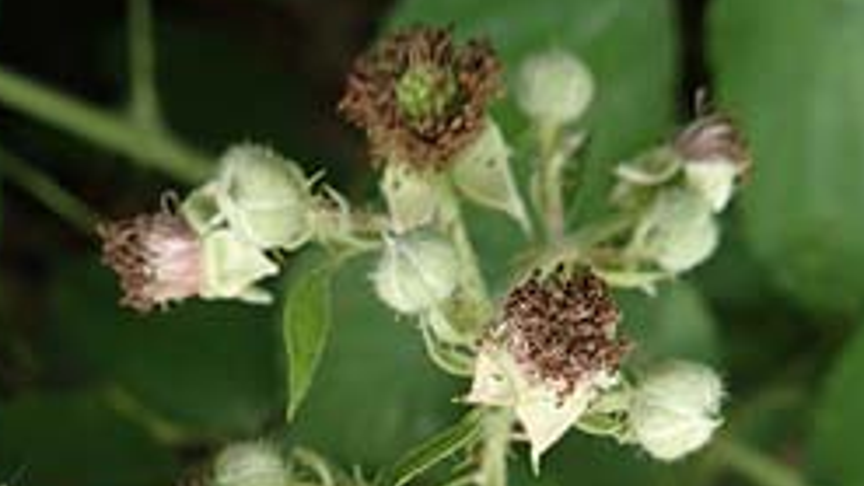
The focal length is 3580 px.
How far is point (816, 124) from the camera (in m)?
0.418
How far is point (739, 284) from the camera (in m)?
0.454
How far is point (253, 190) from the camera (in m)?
0.302
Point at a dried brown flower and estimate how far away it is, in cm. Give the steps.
Position in the image: (421, 96)
Edge pixels: (351, 124), (498, 64)
Size in the image = √((498 − 351)² + (124 − 64)²) = 159 px
Physical size ≈ 1.3 cm
Distance = focal length × physical size / size in the image = 3580 × 1.3 / 159 = 29.3 cm
